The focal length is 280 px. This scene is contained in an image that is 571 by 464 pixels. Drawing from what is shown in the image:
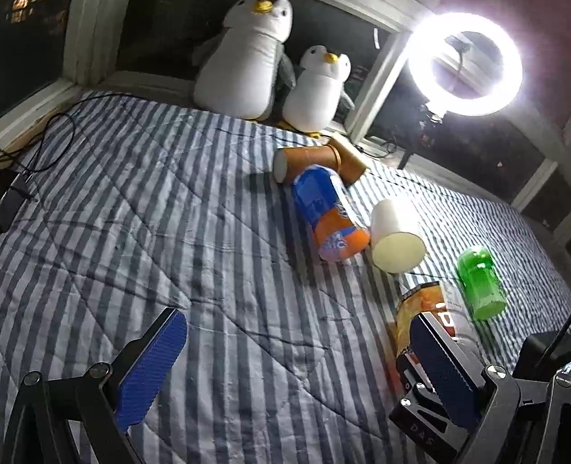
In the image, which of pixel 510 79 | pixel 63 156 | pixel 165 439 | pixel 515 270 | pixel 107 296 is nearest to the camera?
pixel 165 439

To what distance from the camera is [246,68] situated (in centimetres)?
45.1

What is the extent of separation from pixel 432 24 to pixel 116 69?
2.383 ft

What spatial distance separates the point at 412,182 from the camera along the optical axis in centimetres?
60.3

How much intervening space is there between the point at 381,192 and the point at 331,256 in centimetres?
24.8

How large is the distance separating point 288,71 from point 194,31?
25.6 centimetres

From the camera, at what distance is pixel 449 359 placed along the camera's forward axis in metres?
0.075

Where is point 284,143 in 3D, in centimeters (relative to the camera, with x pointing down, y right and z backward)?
(-16.3, -0.3, -50.1)

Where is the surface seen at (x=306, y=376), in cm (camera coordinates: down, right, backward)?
(12.6, 1.7, -22.2)

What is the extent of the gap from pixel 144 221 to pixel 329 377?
9.58 inches

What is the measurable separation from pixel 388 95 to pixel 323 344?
0.621 m

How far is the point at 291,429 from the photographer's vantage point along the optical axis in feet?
0.599

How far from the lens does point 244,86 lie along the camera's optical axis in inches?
18.58

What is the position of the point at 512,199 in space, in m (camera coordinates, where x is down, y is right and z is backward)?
(-0.142, 0.990, -0.921)

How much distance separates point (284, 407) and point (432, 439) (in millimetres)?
119

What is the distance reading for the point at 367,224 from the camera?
41.6cm

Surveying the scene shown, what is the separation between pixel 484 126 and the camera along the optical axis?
2.248ft

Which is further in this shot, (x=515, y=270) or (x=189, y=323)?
(x=515, y=270)

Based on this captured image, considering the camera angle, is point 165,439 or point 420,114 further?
point 420,114

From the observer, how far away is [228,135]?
0.456 meters

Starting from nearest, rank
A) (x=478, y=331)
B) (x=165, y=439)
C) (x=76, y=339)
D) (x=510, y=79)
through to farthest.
1. (x=165, y=439)
2. (x=76, y=339)
3. (x=478, y=331)
4. (x=510, y=79)

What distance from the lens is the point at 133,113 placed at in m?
0.406
